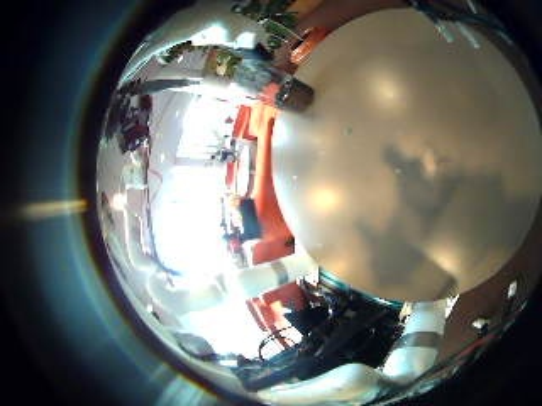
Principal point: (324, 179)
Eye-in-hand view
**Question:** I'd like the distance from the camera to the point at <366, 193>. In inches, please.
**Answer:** ~10 in.

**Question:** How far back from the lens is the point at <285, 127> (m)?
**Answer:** ~0.48 m.

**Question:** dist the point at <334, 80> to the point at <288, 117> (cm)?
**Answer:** ~24 cm.

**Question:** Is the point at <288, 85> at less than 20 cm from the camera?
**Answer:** No.

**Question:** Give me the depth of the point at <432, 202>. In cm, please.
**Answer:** ~17 cm.

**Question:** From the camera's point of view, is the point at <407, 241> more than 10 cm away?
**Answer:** Yes.

